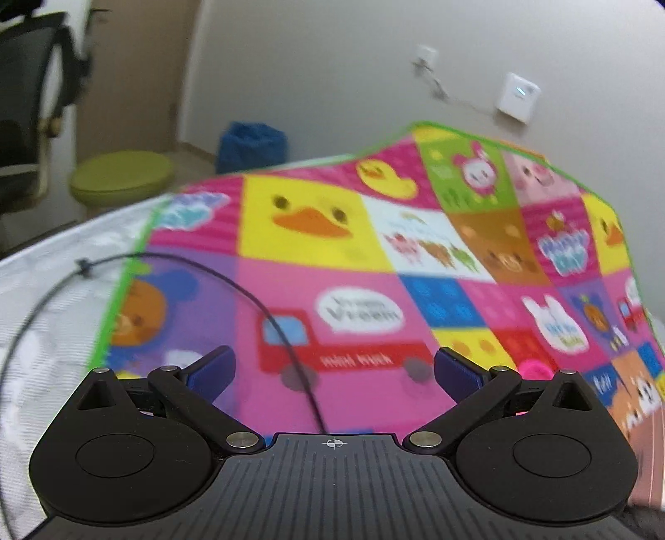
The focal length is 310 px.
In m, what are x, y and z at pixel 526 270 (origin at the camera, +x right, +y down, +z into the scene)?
(0.381, -0.007, 0.532)

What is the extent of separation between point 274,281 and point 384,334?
121mm

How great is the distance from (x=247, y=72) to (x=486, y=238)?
5.135ft

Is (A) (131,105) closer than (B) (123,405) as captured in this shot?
No

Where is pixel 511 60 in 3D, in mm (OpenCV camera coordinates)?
(658, -793, 813)

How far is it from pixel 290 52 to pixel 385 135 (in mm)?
674

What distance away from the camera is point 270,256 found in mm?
342

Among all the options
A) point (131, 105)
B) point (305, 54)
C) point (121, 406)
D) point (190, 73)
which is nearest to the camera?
point (121, 406)

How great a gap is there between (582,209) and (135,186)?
120.7 cm

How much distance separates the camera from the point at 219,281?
0.944ft

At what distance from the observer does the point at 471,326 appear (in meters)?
0.343

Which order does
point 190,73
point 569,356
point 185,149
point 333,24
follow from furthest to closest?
point 185,149
point 190,73
point 333,24
point 569,356

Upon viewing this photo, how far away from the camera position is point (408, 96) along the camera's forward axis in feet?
3.608

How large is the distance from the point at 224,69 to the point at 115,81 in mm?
672

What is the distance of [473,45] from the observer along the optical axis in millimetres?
861

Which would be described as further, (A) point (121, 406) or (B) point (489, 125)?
(B) point (489, 125)

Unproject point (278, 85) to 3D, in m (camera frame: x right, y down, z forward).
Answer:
(-0.283, -0.968, 1.370)

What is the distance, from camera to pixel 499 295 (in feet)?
1.395

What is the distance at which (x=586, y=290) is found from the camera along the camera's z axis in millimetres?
530

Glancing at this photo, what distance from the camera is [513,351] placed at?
0.329m

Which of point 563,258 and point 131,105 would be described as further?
point 131,105

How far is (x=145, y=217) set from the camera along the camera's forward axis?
1.104 feet

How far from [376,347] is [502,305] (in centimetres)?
24.5
